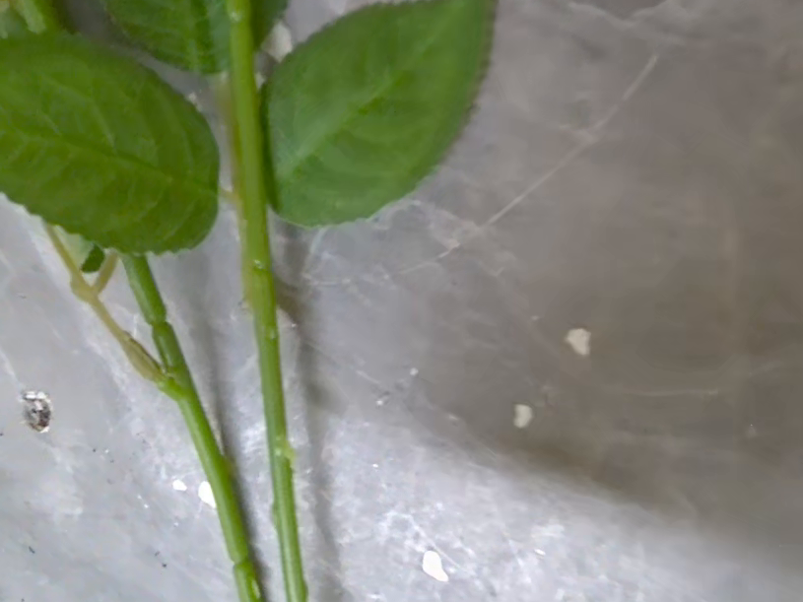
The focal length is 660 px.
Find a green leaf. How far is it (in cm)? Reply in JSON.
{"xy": [368, 96], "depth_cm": 12.6}
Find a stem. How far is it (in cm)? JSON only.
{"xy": [250, 149], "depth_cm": 12.9}
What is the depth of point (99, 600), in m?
0.177
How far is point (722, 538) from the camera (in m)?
0.130
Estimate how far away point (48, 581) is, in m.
0.180
